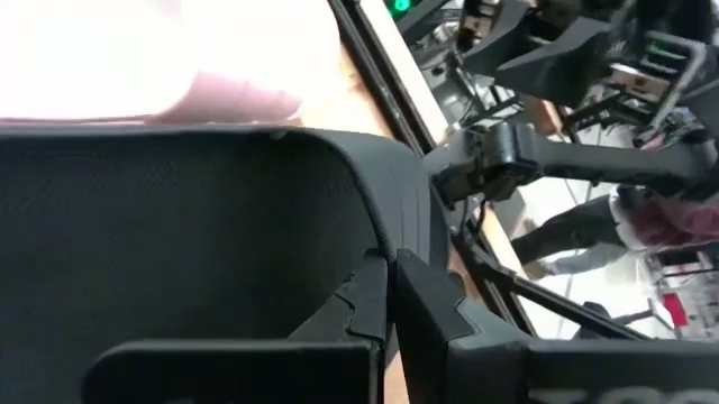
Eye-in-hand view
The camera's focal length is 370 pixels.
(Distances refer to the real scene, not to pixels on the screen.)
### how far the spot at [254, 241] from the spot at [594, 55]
28.3 cm

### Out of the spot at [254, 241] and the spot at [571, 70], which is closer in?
the spot at [254, 241]

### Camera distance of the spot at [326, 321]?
6.4 cm

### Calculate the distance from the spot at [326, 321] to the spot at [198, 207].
9.4 cm

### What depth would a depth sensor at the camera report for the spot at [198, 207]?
13.8 cm

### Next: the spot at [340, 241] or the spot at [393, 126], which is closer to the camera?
the spot at [340, 241]

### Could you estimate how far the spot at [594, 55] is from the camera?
27.1 cm

